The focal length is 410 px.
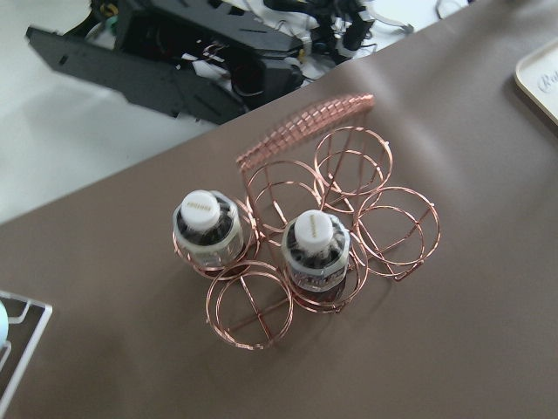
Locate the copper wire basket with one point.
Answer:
(376,210)

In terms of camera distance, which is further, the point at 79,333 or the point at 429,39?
the point at 429,39

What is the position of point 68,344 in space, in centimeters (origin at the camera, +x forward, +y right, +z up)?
(52.9, -27.6, -17.3)

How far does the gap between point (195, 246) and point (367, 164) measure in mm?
280

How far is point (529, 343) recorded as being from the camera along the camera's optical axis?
1.517 ft

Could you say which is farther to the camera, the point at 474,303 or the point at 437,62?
the point at 437,62

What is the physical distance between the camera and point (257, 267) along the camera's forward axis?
0.54 meters

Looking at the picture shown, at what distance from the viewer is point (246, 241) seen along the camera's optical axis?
54.8 centimetres

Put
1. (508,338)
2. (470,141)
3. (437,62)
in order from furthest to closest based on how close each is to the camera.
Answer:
(437,62) → (470,141) → (508,338)

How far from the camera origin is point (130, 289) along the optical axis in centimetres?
54.4

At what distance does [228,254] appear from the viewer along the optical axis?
1.465 feet

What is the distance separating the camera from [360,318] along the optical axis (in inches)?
19.48

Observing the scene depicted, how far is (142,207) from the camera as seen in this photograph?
58.4cm

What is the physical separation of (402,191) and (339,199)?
0.08 meters

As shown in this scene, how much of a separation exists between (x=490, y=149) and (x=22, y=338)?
66.6 centimetres

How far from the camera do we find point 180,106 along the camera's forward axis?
75.4 centimetres

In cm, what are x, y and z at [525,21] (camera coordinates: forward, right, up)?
(60.3, 36.8, 28.5)

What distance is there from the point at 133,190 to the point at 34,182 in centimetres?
27.9
